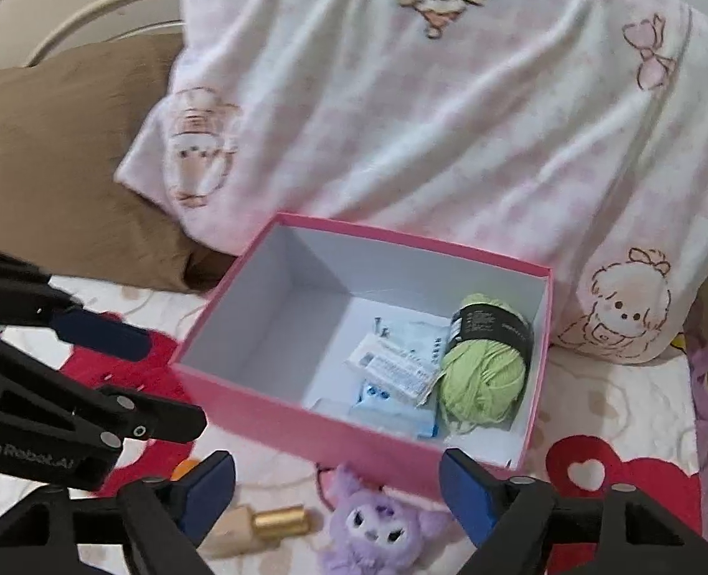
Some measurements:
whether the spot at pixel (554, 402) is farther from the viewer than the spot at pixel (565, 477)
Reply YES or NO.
YES
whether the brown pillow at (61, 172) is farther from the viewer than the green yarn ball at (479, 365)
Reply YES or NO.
YES
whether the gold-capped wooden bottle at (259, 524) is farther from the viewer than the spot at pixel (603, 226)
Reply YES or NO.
NO
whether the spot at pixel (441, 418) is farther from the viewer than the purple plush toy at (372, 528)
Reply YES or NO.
YES
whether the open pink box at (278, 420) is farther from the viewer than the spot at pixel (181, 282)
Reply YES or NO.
NO
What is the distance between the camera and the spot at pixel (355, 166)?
447 mm
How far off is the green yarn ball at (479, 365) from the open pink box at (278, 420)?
174 mm
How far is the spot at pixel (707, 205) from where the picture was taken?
356 mm
